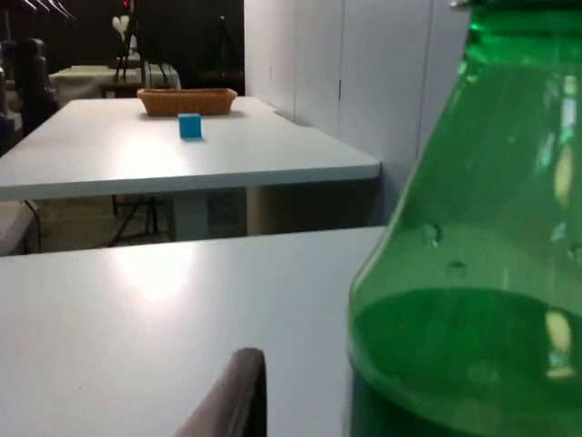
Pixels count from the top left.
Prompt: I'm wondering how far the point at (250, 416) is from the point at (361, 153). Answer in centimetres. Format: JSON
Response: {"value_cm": 109.1}

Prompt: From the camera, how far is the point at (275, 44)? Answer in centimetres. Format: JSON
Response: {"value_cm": 190.2}

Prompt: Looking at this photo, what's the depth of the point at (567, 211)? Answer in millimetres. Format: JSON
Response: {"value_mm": 95}

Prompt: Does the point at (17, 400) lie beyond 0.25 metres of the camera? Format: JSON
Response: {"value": true}

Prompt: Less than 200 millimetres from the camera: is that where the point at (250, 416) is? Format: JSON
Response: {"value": true}

